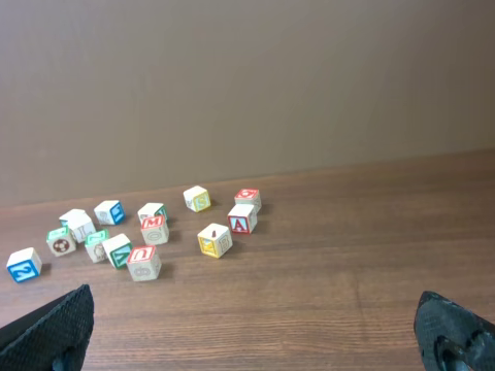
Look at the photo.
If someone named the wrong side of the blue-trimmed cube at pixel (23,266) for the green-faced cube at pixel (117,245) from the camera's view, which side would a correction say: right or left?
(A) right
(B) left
A
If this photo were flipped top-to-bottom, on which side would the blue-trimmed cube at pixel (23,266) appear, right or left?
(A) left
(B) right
A
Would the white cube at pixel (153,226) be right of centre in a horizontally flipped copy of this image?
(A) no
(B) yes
B
